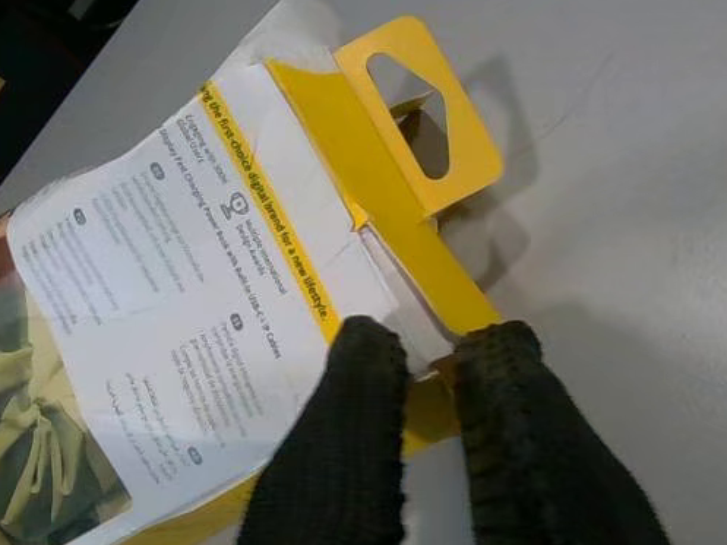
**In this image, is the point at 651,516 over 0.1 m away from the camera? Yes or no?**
No

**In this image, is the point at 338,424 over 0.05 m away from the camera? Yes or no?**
Yes

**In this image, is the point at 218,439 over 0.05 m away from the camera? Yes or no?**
Yes

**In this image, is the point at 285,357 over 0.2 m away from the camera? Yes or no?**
No

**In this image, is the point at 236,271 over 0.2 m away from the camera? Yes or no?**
No

